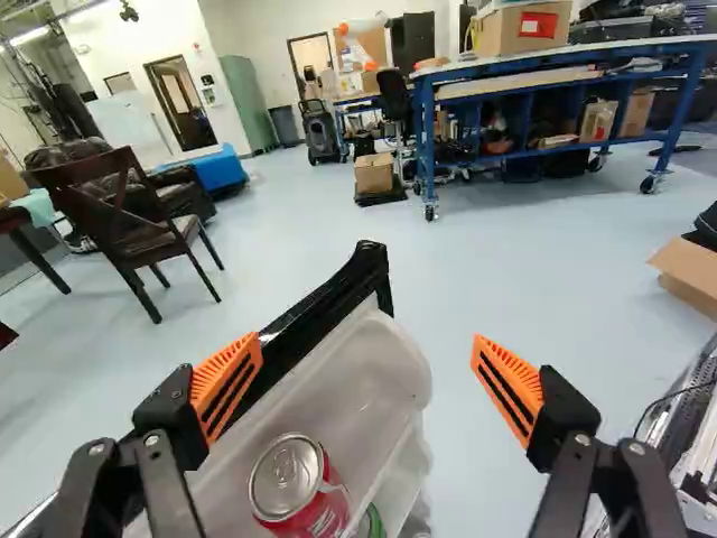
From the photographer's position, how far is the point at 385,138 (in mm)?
4245

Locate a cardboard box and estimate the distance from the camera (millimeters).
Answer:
(504,37), 1499 millimeters

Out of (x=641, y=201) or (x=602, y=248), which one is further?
(x=641, y=201)

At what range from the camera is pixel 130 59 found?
5.152 metres

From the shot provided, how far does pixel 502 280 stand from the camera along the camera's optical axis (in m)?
1.461

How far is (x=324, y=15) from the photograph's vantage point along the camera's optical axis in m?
5.472

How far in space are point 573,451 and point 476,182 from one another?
3083 mm

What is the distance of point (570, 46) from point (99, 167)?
8.534ft

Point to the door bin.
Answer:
(392,356)

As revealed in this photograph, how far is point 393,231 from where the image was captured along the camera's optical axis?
214.2cm

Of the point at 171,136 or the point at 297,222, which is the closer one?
the point at 297,222

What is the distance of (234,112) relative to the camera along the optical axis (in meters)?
5.716

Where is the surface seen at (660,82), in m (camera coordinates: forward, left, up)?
(1.876, -2.153, 1.460)

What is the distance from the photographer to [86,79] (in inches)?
207.82

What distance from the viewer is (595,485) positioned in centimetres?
10.1

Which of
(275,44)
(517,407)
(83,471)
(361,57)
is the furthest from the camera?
(275,44)

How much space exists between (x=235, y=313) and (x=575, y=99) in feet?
8.947

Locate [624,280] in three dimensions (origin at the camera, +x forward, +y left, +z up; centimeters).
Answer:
(132.7, -127.9, -0.8)

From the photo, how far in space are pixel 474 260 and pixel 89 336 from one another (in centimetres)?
240.8
